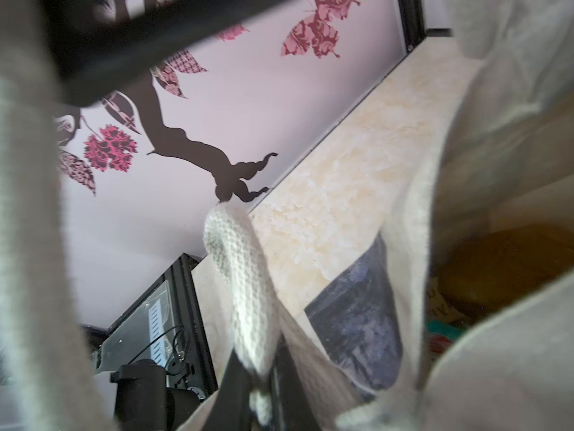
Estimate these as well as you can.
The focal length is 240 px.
Q: Camera-to-strap located at (x=241, y=279) range, in cm? Just the number.
A: 7.3
Q: Camera-to-pixel (x=280, y=161) range, in cm? Just the number.
A: 59.2
Q: Camera-to-pixel (x=88, y=174) range, in cm? Just the number.
A: 40.0
Q: Camera-to-pixel (x=191, y=351) range, in cm? Just the number.
A: 42.1
Q: Camera-to-pixel (x=98, y=97) range, in cm? Just the number.
A: 6.3
